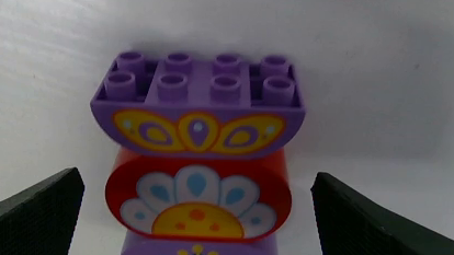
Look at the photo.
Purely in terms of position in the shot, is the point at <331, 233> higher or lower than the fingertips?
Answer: lower
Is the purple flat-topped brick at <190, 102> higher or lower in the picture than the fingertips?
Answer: higher
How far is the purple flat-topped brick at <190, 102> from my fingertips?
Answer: 3.3 cm
